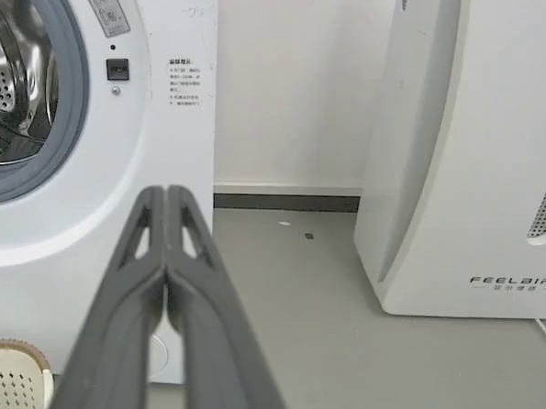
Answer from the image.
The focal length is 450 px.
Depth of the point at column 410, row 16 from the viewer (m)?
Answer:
0.690
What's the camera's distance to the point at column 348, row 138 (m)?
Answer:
1.036
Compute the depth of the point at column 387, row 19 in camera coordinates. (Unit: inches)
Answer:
36.2
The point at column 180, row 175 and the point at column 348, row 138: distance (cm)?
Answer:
63.3
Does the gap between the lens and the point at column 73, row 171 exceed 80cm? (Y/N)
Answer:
N
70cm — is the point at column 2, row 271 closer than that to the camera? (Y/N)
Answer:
Y
